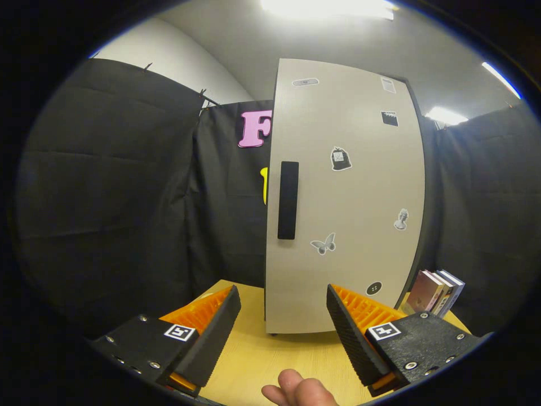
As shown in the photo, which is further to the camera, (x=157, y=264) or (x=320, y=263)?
(x=157, y=264)

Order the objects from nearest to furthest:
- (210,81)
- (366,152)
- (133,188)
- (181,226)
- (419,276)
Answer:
1. (366,152)
2. (419,276)
3. (133,188)
4. (181,226)
5. (210,81)

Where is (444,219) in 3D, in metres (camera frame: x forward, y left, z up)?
(0.748, -1.053, -0.103)

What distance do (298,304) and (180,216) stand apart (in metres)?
0.869

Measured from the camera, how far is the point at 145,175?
776 mm

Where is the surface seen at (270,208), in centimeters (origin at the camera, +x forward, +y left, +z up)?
(29.5, 0.1, -1.0)

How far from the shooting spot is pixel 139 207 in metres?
0.745

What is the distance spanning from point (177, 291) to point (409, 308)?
1.165m

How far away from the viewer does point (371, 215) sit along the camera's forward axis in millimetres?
292

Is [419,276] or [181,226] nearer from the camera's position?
[419,276]

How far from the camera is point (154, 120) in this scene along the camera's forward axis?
2.561 ft

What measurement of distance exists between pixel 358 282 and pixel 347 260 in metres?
0.066

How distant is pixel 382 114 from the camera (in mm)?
277

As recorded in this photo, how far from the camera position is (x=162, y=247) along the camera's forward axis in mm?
840

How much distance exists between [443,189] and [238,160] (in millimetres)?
1295

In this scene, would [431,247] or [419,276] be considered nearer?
[419,276]

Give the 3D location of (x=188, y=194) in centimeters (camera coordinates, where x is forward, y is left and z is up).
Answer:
(101.1, 48.2, 6.2)

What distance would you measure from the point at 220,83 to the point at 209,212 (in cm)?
158.3

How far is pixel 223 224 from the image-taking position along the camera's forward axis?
98.1 centimetres

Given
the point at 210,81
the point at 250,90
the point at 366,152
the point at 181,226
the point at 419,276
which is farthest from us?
the point at 250,90

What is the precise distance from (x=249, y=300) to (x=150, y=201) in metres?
0.725

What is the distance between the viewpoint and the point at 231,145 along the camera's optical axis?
3.462ft

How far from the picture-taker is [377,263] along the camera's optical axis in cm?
29.7
